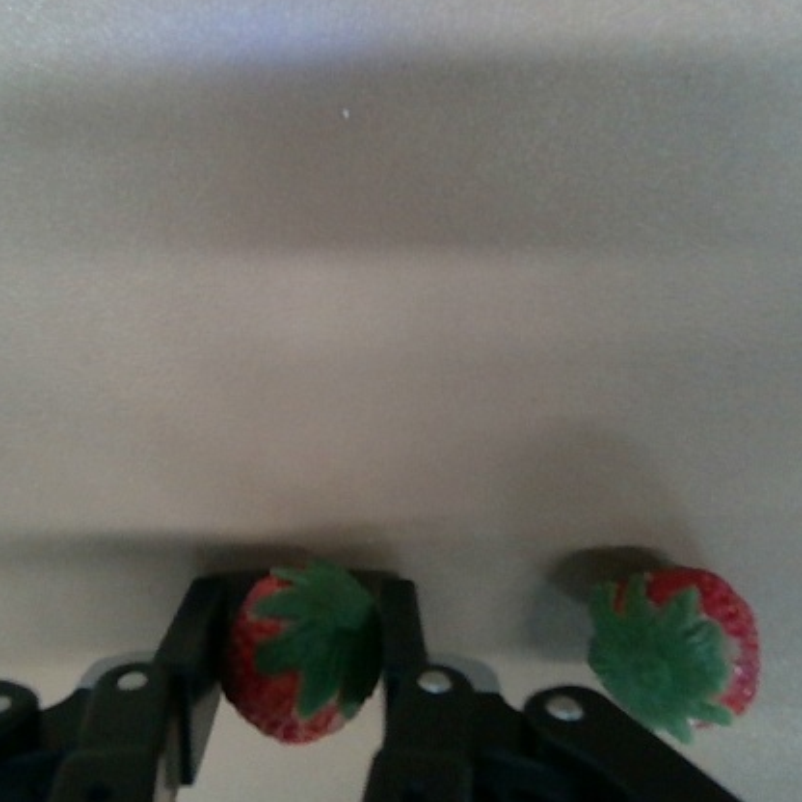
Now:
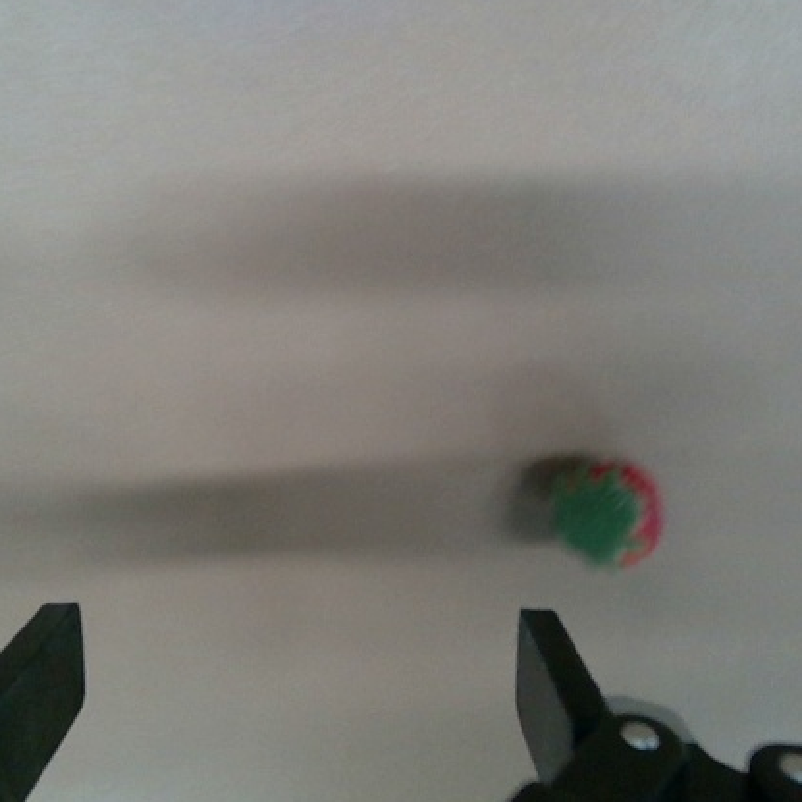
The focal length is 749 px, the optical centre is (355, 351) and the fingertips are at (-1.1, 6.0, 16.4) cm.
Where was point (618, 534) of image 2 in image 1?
[692, 697]
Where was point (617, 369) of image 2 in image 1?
[705, 434]
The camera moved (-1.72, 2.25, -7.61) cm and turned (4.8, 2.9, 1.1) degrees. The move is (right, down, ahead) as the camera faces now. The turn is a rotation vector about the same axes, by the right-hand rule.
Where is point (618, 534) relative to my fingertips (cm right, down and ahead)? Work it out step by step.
Same point in image 1: (692, 697)
Lens distortion: small
Without the rotation = (692, 697) rotated by (-4.8, -2.9, -1.1) degrees = (668, 761)
Shift in y = 761 − 534 = 227 px
Pixels from centre = 761 − 351 = 410 px
Depth = (focal length × move down − pixels from centre × move ahead) ÷ shift = (749 × 2.25 − 410 × (-7.61)) ÷ 227 = (1685.25 − (-3120.1)) ÷ 227 = 4805.35 ÷ 227 = 21.2 cm
Right of the camera = (x − centre x) × depth ÷ focal length = (618 − 355) × 21.2 ÷ 749 = 7.4 cm
Down from the camera = (y − centre y) × depth ÷ focal length = (534 − 351) × 21.2 ÷ 749 = 5.2 cm
From the fingertips = (right, down, depth) − fingertips = (7.4, 5.2, 21.2) − (-1.1, 6.0, 16.4) = (8.5, -0.8, 4.8) cm
Between the fingers? no
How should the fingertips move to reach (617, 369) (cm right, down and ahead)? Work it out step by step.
Same point in image 1: (705, 434)
Lens distortion: small
Without the rotation = (705, 434) rotated by (-4.8, -2.9, -1.1) degrees = (666, 489)
Shift in y = 489 − 369 = 120 px
Pixels from centre = 489 − 351 = 138 px
Depth = (focal length × move down − pixels from centre × move ahead) ÷ shift = (749 × 2.25 − 138 × (-7.61)) ÷ 120 = (1685.25 − (-1050.18)) ÷ 120 = 2735.43 ÷ 120 = 22.8 cm
Right of the camera = (x − centre x) × depth ÷ focal length = (617 − 355) × 22.8 ÷ 749 = 8.0 cm
Down from the camera = (y − centre y) × depth ÷ focal length = (369 − 351) × 22.8 ÷ 749 = 0.5 cm
From the fingertips = (right, down, depth) − fingertips = (8.0, 0.5, 22.8) − (-1.1, 6.0, 16.4) = (9.1, -5.5, 6.4) cm
Between the fingers? no
